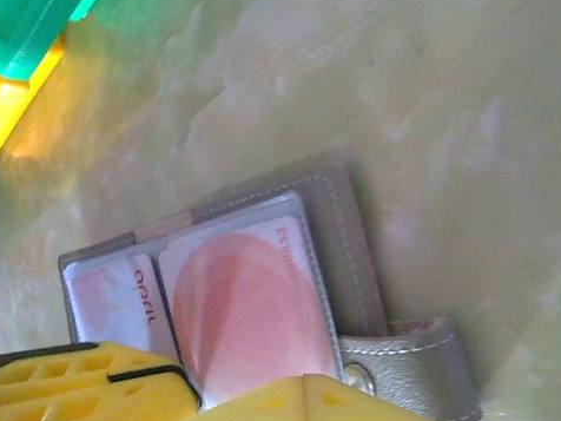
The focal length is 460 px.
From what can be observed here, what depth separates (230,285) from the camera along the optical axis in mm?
128

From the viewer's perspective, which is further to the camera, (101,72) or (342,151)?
(101,72)

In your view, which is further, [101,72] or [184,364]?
[101,72]

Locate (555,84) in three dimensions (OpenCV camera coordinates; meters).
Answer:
(0.051, -0.023, 0.082)

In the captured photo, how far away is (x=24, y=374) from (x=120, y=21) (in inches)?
4.98

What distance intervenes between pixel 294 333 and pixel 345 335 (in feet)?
0.043

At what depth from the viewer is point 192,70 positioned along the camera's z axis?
0.149 meters

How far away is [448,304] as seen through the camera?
0.100 metres

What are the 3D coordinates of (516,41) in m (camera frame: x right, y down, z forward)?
(0.045, -0.032, 0.086)

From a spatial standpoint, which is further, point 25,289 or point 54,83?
point 25,289

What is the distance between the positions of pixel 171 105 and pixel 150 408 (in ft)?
0.313

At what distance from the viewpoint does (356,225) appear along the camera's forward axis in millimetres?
113

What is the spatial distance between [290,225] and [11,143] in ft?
0.685

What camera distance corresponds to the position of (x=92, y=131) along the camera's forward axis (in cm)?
19.4

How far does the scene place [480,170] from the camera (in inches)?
3.65

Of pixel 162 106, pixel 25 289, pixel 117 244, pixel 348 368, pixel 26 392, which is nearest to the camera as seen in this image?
pixel 348 368

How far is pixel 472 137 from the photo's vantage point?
93 millimetres

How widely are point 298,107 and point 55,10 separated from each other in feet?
0.277

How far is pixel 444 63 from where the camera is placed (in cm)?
9.5

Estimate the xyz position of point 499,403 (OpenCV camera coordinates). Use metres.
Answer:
(0.046, 0.041, 0.094)

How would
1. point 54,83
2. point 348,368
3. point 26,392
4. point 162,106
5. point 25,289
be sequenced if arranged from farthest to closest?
point 25,289 → point 54,83 → point 162,106 → point 26,392 → point 348,368

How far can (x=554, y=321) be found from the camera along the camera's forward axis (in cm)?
8.6

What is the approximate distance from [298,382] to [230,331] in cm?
4.8
